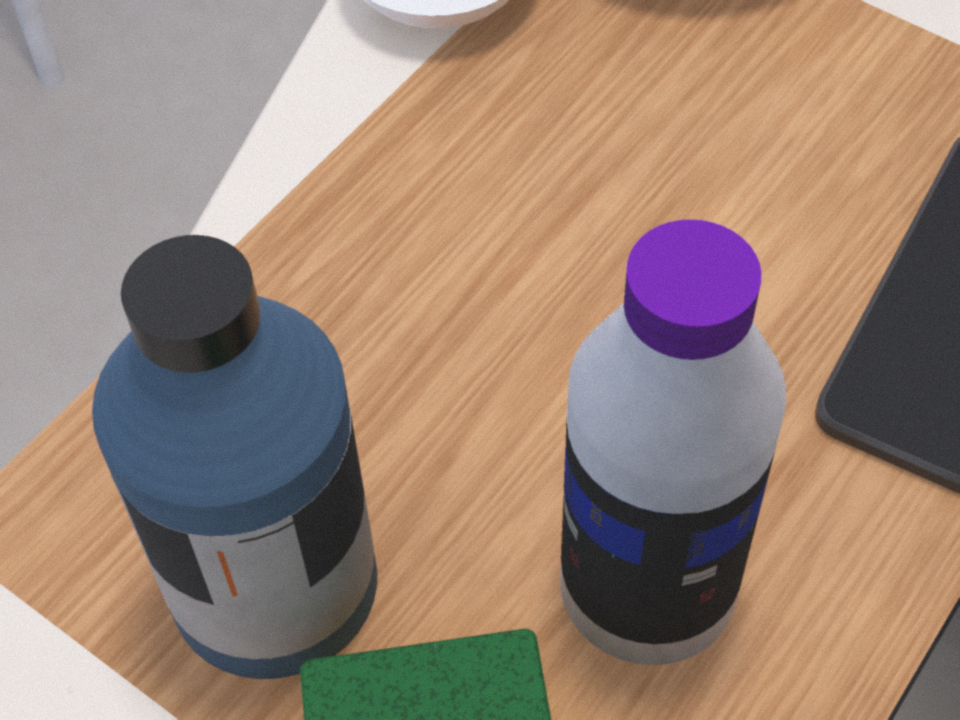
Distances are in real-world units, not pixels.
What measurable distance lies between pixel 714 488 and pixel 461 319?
0.574ft

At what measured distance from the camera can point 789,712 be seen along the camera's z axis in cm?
45.5

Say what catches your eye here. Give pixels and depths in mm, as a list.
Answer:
- bottle [669, 447]: 370 mm

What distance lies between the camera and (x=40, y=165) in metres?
1.83

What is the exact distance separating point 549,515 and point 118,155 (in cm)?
144.0

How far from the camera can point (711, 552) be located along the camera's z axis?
0.41 m

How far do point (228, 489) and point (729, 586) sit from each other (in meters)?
0.15

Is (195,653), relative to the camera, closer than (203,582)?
No

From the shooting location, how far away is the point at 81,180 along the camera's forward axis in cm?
181.2

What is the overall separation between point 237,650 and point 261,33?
5.189ft

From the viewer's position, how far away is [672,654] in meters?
0.46

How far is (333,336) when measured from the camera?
534 mm

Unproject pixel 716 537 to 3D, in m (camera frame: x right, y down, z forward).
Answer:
(0.061, 0.045, 0.403)

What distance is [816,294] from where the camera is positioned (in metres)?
0.54

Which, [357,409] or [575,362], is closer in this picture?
[575,362]

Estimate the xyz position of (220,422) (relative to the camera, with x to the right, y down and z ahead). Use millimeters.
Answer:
(-61, 15, 369)

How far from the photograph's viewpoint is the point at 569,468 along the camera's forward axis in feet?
1.34

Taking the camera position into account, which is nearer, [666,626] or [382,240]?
[666,626]
